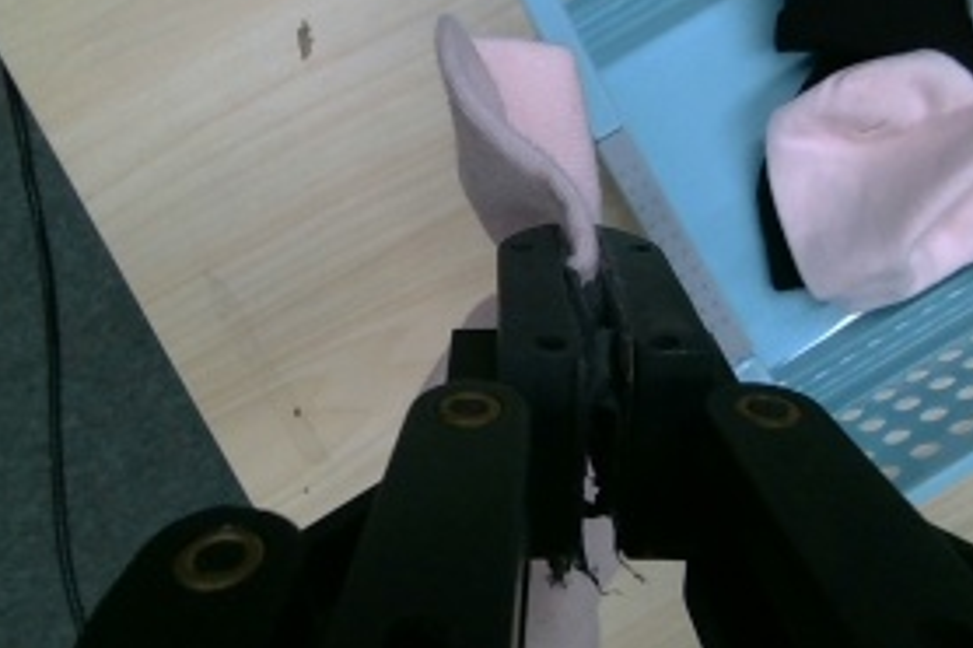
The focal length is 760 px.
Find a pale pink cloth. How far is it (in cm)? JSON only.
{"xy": [911, 190], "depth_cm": 27.3}
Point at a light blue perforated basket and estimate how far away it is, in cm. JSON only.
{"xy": [946, 373], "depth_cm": 28.1}
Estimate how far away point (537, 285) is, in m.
0.096
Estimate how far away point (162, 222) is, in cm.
30.8
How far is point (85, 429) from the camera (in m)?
0.917
